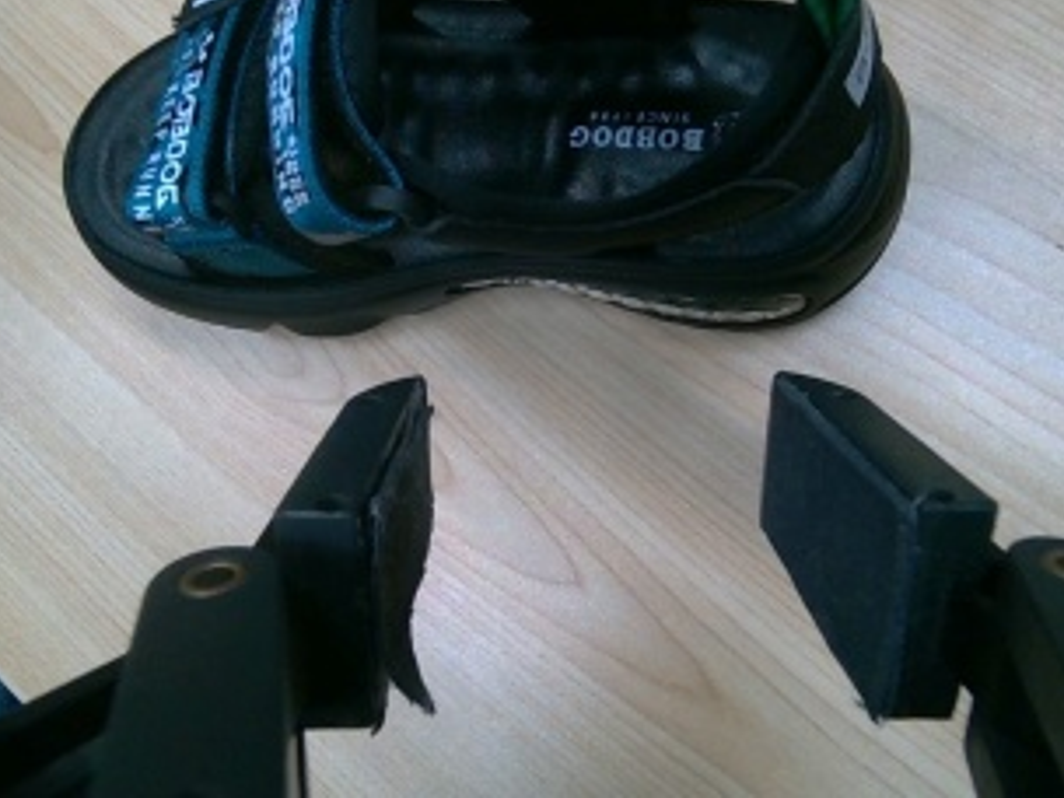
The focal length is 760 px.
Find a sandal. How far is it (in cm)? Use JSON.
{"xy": [365, 187], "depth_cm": 11.8}
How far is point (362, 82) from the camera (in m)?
0.114
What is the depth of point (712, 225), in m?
0.127
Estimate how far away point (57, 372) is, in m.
0.213
